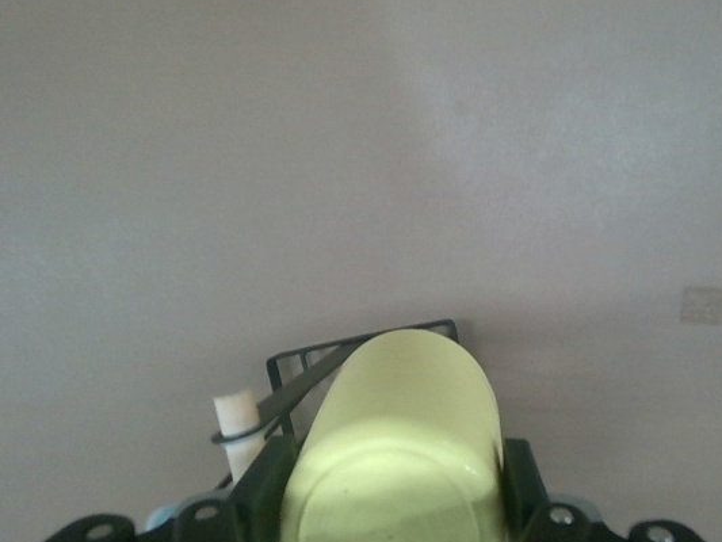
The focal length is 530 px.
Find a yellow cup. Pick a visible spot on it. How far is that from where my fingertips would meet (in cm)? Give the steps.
Where the fingertips would meet: at (402, 462), depth ≈ 16.4 cm
Yellow cup: at (407, 392), depth ≈ 14.3 cm
Ahead = object depth - fingertip depth = 14.3 - 16.4 = -2.1 cm
Right of the fingertips ≈ 0.3 cm
Down from the fingertips ≈ -2.7 cm
Straight-line distance = √(ahead² + right² + down²) = √((-2.1)² + 0.3² + (-2.7)²) = 3.4 cm
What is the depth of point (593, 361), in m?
0.34
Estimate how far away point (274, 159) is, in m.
0.36
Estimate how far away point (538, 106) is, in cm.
33.6
